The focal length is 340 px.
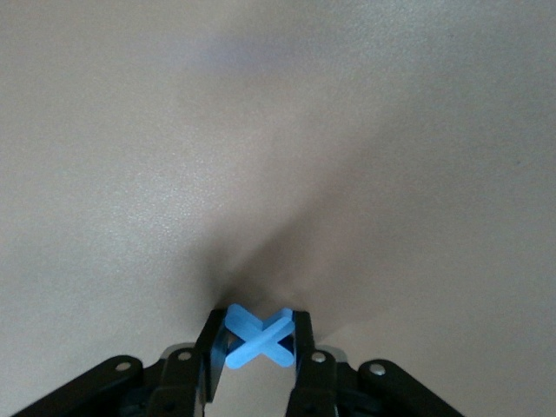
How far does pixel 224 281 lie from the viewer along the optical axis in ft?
0.500

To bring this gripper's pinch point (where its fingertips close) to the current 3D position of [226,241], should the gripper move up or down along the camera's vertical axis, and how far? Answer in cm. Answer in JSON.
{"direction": "up", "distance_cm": 4.9}

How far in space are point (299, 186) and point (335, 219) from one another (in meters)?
0.021

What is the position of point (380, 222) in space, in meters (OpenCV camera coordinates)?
(0.043, 0.005, 0.145)

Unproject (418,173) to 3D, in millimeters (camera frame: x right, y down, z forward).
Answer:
(57, -16, 139)

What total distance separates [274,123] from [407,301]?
98 millimetres

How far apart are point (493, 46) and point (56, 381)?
0.247m

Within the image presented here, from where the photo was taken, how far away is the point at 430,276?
15.0 cm

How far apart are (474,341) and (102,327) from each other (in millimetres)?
177

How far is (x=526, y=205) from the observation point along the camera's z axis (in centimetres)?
14.2

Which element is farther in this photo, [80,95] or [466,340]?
[466,340]

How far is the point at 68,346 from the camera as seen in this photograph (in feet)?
0.532

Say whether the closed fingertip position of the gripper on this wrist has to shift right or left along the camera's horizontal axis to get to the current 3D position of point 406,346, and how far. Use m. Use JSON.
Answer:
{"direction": "right", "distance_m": 0.070}

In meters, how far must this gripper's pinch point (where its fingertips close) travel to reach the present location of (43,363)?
0.107

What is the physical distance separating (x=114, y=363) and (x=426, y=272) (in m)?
0.128

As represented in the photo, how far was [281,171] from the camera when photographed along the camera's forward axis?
0.459 feet

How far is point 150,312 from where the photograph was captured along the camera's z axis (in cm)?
15.7

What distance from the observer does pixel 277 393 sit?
0.546 feet

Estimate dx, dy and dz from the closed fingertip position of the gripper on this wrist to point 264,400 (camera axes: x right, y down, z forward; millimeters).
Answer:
(2, 32, 3)

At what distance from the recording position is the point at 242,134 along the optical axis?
0.448 ft

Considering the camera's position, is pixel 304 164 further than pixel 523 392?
No

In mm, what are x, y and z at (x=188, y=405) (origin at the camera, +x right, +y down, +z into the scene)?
(-24, 50, 87)

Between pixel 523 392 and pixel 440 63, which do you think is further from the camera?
pixel 523 392

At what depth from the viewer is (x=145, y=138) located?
5.42 inches

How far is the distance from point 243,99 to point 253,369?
0.125 metres
